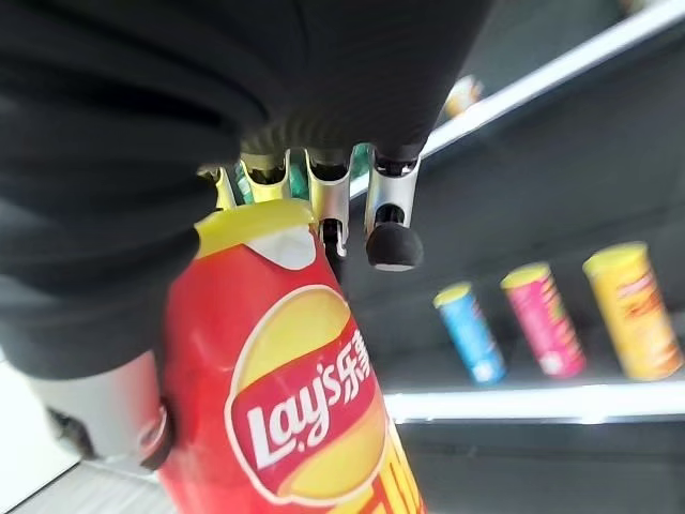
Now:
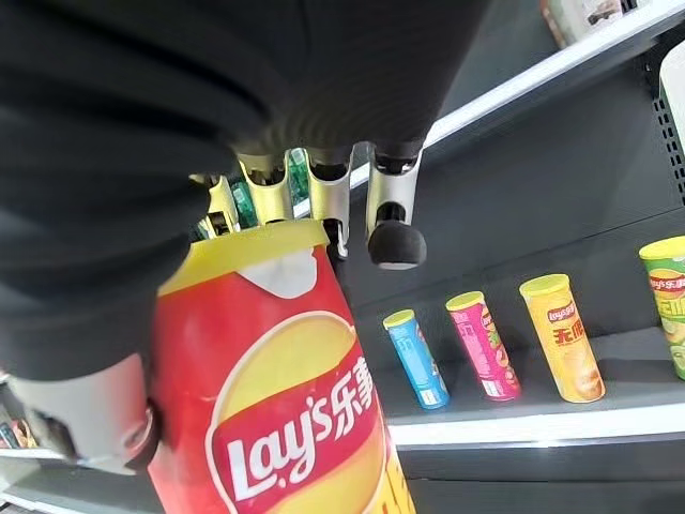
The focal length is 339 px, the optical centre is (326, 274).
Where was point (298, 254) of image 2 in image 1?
moved
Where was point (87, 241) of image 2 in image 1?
on the gripper
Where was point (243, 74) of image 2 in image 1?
on the gripper
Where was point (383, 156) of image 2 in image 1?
on the gripper
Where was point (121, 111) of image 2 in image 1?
on the gripper
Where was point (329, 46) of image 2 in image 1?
on the gripper
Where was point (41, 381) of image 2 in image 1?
on the gripper
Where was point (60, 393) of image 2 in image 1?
on the gripper
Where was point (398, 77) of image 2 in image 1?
on the gripper
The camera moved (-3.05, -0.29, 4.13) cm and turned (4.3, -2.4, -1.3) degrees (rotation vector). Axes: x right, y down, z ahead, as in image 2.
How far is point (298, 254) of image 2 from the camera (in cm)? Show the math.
In image 1: it moved, so can't triangulate
Depth by eye: about 9.3 cm
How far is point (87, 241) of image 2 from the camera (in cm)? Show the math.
In image 1: it moves with the camera, so can't triangulate
Depth by eye: about 4.8 cm
